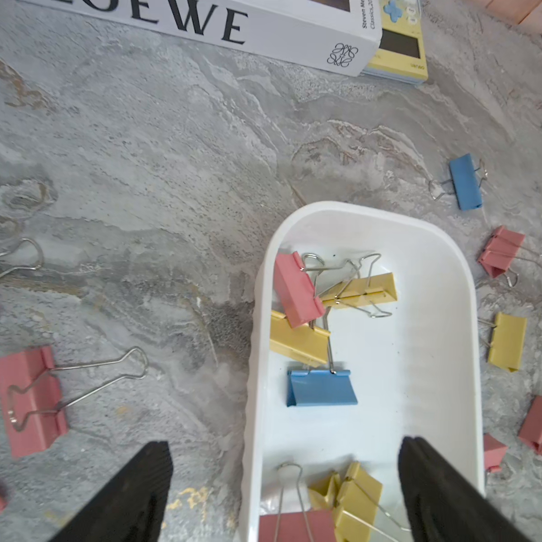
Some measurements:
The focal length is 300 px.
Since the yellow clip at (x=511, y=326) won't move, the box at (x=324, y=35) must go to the right in the image to meet it.
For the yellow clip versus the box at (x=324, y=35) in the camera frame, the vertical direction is down.
